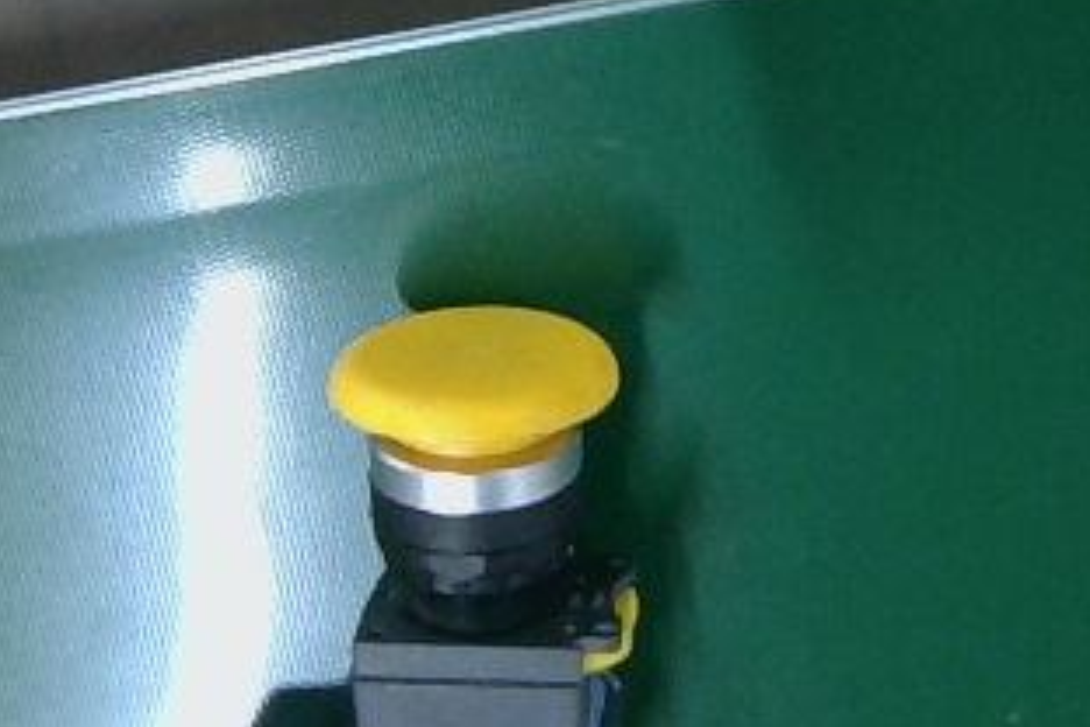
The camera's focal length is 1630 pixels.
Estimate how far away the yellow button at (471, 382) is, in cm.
22.2
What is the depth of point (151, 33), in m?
0.299
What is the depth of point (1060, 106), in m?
0.231
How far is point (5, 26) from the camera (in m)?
0.299
